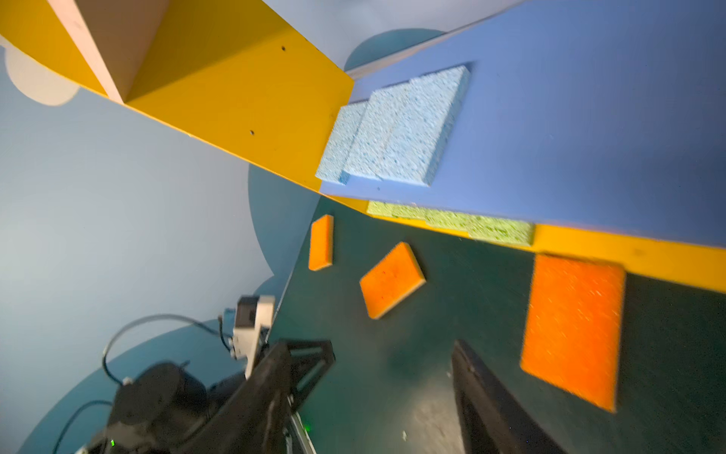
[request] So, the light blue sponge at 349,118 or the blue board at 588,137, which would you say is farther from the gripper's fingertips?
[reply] The light blue sponge.
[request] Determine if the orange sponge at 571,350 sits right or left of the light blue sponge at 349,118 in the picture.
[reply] Right.
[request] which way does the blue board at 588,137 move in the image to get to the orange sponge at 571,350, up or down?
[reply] Down.
